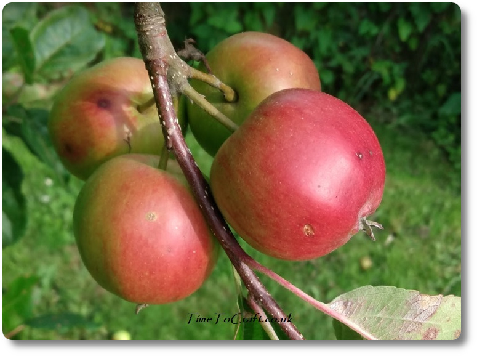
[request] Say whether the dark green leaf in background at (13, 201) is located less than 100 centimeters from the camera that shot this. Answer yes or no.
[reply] Yes
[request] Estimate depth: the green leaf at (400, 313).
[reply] 34.8 centimeters
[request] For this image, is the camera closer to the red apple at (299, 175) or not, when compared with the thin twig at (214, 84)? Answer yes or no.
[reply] Yes
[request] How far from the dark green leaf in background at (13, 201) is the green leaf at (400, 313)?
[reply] 26.5 centimeters
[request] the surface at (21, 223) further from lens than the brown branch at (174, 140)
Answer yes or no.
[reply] Yes
